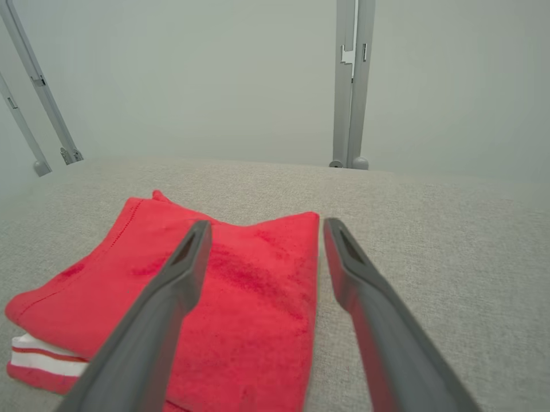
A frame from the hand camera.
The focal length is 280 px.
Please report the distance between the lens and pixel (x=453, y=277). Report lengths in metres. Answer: 0.237 metres
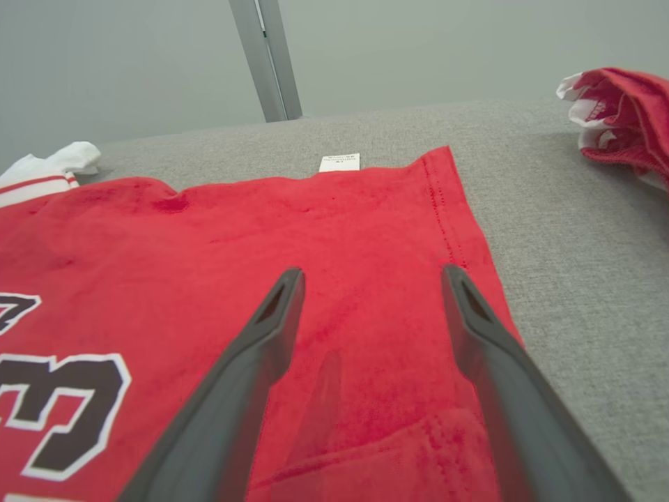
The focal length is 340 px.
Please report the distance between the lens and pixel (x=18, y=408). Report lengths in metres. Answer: 0.135 metres
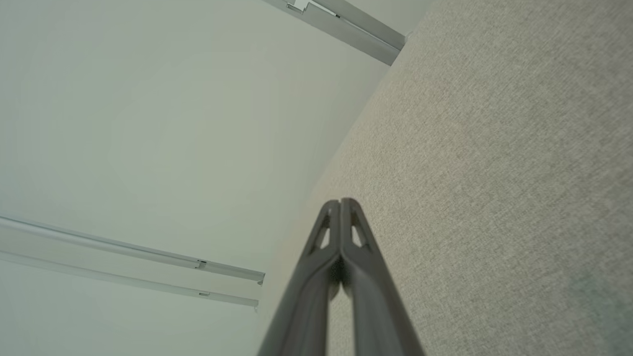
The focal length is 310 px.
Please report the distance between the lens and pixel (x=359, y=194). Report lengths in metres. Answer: 0.341 metres
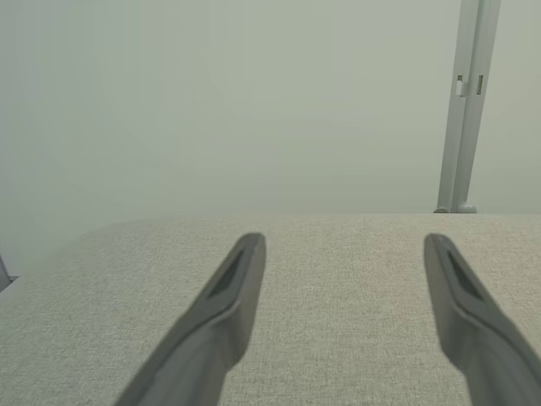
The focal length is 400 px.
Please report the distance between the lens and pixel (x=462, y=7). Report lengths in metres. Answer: 0.665 metres
